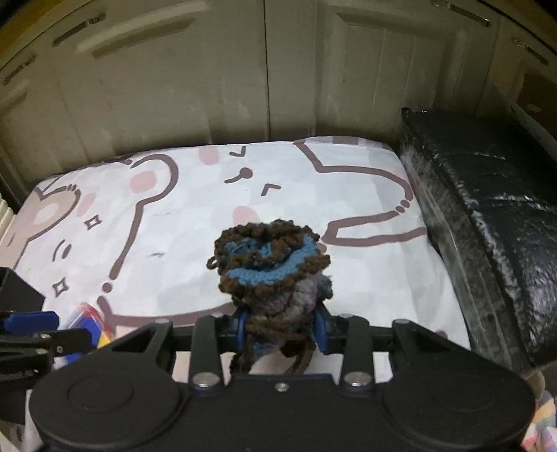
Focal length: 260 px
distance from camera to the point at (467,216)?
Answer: Roughly 0.20 m.
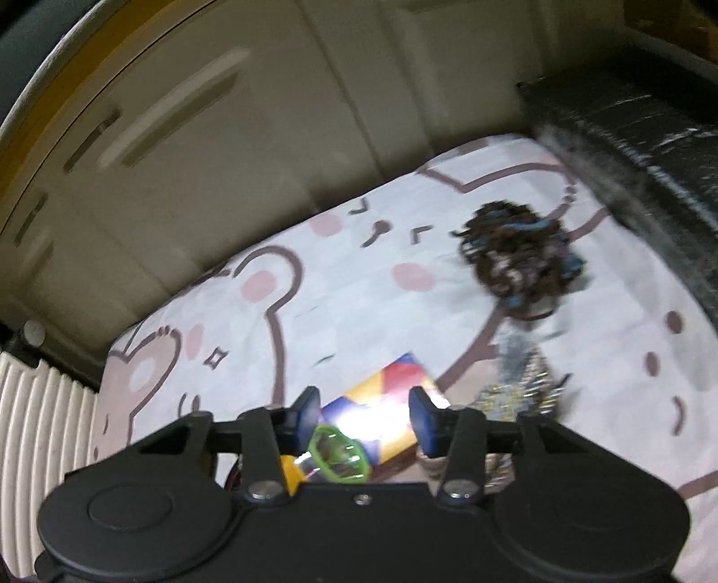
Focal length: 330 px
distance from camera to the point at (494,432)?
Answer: Roughly 0.08 m.
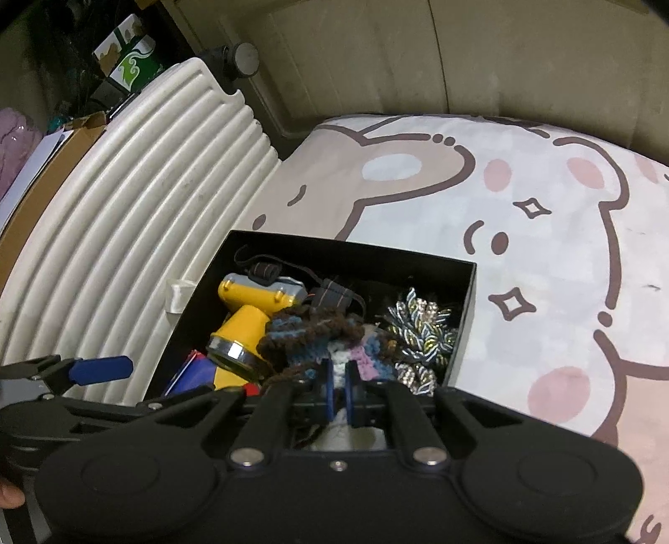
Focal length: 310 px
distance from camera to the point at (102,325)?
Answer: Roughly 0.24 m.
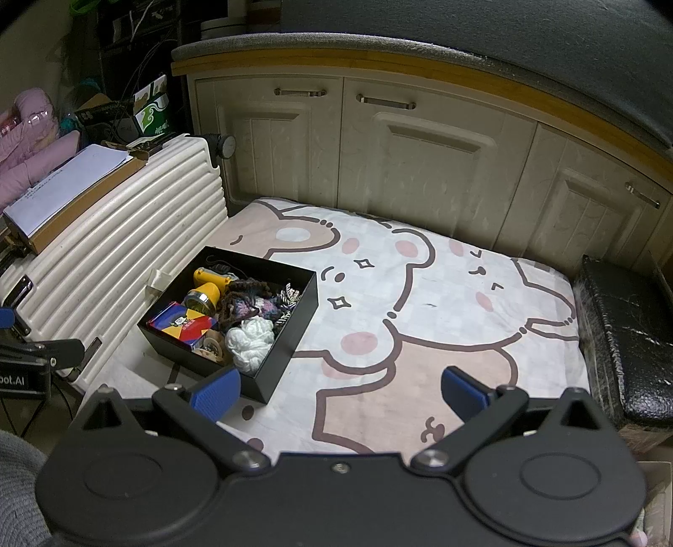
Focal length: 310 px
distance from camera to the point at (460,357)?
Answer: Roughly 0.42 m.
